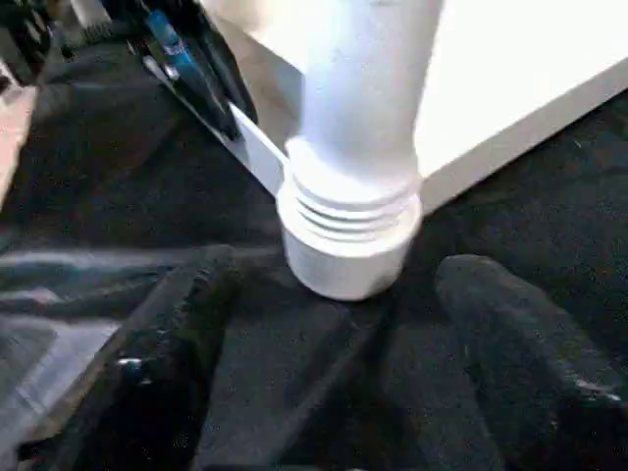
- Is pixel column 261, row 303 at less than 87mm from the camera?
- Nope
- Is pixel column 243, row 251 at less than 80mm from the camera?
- Nope
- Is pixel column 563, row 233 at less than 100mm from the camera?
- Nope
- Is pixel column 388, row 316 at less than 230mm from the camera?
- Yep
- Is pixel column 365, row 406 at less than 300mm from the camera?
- Yep
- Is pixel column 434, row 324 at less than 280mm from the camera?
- Yep
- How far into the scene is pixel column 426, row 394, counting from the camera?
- 147mm
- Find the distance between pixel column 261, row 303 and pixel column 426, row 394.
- 77mm
